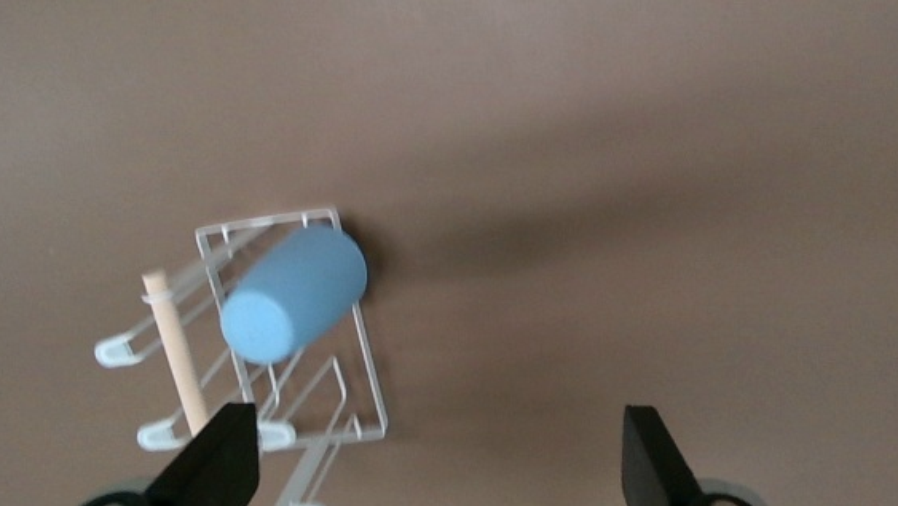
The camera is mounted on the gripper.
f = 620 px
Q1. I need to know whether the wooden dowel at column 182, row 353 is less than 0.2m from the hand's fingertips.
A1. no

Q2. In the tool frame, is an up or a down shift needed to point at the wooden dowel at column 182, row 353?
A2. down

